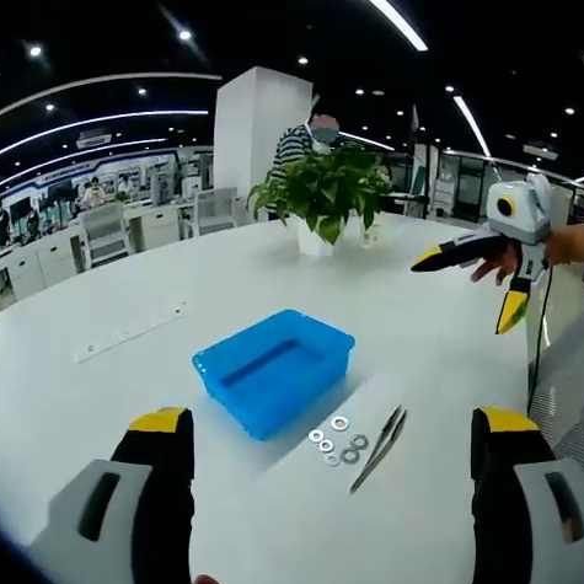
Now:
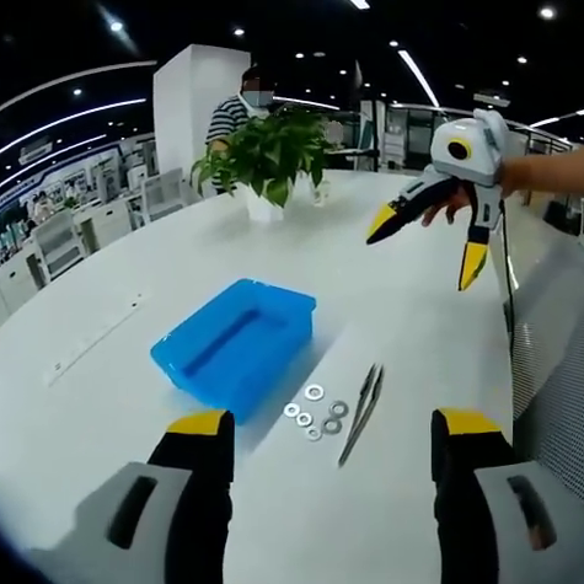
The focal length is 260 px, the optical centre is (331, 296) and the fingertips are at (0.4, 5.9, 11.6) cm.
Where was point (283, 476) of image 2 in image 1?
[297, 493]
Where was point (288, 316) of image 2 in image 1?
[326, 351]
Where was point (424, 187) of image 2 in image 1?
[474, 238]
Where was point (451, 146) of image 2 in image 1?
[499, 203]
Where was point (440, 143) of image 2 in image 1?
[490, 200]
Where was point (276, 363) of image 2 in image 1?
[308, 392]
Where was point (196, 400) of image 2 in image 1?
[226, 410]
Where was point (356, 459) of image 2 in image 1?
[370, 488]
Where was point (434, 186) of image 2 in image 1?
[483, 239]
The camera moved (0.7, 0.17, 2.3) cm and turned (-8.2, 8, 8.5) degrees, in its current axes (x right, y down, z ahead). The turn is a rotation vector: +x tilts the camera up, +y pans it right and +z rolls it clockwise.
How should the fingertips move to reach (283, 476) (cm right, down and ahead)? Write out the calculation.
Same point in image 1: (297, 493)
Lens distortion: too large to triangulate
Estimated depth ≈ 17.7 cm
Right of the camera ≈ -4.0 cm
Down from the camera ≈ 15.1 cm
From the fingertips = (right, down, depth) - fingertips = (-4.0, 15.1, 17.7) - (0.4, 5.9, 11.6) = (-4.4, 9.2, 6.1) cm
Would the fingertips close on that exact spot? no
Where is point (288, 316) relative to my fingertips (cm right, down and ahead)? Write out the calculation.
Same point in image 1: (326, 351)
Lens distortion: small
Corrected for the turn = (326, 351) rotated by (8.2, -8, -8.5) degrees = (295, 316)
Shift in x = 295 - 288 = 7 px, too small to triangulate
Estimated depth ≈ 32.8 cm
Right of the camera = (x - centre x) * depth / focal length = (288 - 331) * 32.8 / 260 = -5.4 cm
Down from the camera = (y - centre y) * depth / focal length = (316 - 296) * 32.8 / 260 = 2.5 cm
From the fingertips = (right, down, depth) - fingertips = (-5.4, 2.5, 32.8) - (0.4, 5.9, 11.6) = (-5.8, -3.4, 21.2) cm
Would the fingertips close on that exact spot? no
